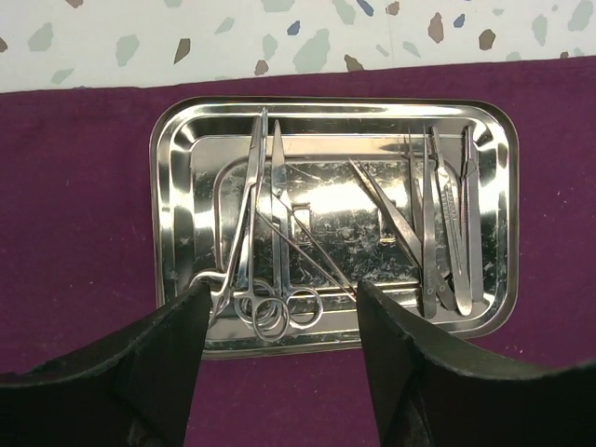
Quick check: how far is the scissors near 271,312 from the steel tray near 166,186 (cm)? about 10.5 centimeters
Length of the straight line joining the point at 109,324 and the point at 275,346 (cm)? about 10.7 centimeters
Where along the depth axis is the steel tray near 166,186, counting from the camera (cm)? about 22.9 centimeters
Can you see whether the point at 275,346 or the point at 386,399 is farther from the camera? the point at 275,346
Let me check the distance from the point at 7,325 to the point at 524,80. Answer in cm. about 38.3 centimeters
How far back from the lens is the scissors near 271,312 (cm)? about 24.0 centimeters
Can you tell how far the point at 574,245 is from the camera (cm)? about 27.3 centimeters
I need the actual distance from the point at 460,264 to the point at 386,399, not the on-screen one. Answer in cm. about 18.0 centimeters
